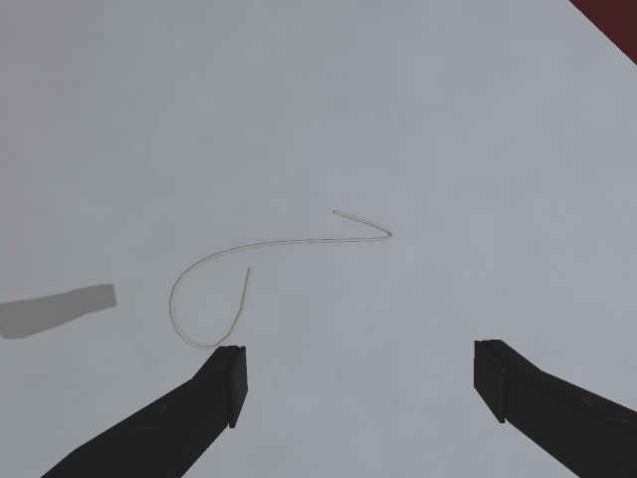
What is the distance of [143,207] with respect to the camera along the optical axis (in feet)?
1.40

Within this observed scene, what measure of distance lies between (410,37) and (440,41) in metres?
0.03

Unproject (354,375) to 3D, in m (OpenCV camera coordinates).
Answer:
(0.037, 0.140, 0.457)

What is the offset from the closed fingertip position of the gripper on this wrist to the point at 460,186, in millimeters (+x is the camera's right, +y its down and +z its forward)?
(137, -98, 328)

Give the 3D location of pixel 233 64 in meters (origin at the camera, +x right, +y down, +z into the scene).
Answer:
(-0.084, -0.172, 0.440)

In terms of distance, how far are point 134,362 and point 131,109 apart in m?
0.24

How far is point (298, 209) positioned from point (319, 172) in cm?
4.4

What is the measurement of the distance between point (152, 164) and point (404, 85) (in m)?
0.27

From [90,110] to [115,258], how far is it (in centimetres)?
14.1

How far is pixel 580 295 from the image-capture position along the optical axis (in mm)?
497

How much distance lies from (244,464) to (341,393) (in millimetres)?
117

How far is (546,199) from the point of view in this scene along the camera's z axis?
49.1cm

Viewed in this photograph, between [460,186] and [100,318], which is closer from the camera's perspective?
[100,318]

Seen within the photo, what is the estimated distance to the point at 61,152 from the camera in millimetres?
416

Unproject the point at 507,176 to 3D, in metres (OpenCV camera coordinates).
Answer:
(0.204, -0.067, 0.484)

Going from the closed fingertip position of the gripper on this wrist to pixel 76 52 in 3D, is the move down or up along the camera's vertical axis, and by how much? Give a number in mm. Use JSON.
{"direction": "up", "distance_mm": 217}

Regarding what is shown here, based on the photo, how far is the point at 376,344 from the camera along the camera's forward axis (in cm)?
46.1

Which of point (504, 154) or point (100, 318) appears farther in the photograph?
point (504, 154)

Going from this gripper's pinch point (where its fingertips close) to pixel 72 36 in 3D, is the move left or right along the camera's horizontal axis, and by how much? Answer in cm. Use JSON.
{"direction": "left", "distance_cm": 24.4}

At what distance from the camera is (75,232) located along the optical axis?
417mm

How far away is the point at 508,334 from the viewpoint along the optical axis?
19.03 inches

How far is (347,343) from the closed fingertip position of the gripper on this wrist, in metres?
0.32

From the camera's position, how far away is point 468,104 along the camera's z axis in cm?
47.8

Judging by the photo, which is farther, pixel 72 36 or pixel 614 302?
pixel 614 302

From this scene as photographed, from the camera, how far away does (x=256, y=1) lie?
444 millimetres
